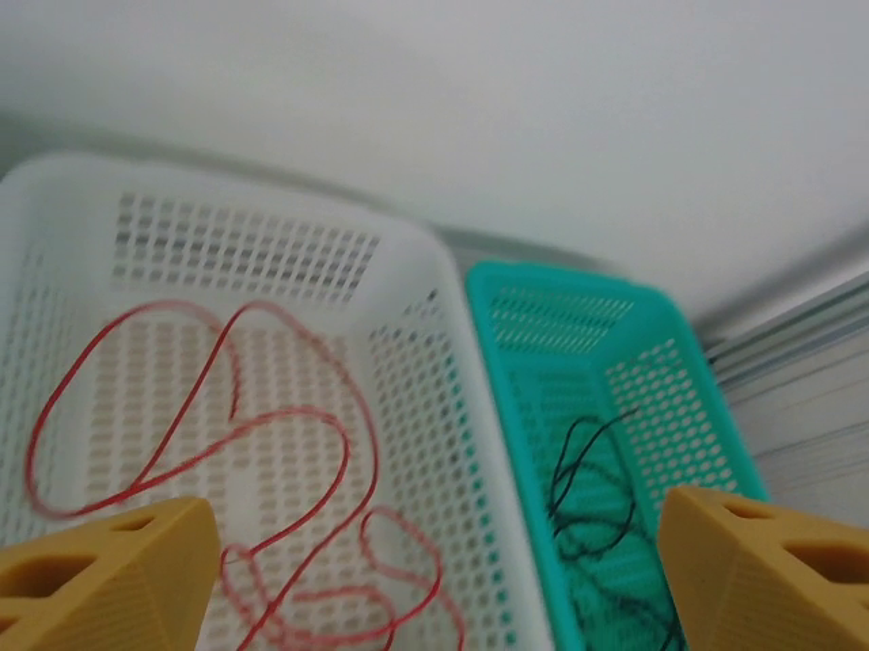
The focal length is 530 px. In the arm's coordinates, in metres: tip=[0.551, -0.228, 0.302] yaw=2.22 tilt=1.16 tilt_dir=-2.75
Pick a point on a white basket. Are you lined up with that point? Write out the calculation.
White basket: pixel (409, 341)
Where the gripper would land if it went straight down: (177, 642)
Error right in the image ≈ 0.100 m
Error up in the image ≈ 0.195 m
Image right, in the arm's axes = (cos(yaw), sin(yaw)) = (cos(2.22), sin(2.22)) = (-0.605, 0.797)
Image up, in the arm's axes = (-sin(yaw), cos(yaw)) = (-0.797, -0.605)
Move = error right × image right + error up × image up = 0.100 × (-0.605, 0.797) + 0.195 × (-0.797, -0.605) = (-0.216, -0.038) m
Target = tip + move = (0.551, -0.228) + (-0.216, -0.038) = (0.335, -0.266) m
Length of the move = √((-0.216)² + (-0.038)²) = 0.219 m
Lined up (within 0.02 m)? 0.219 ≥ 0.02, so no
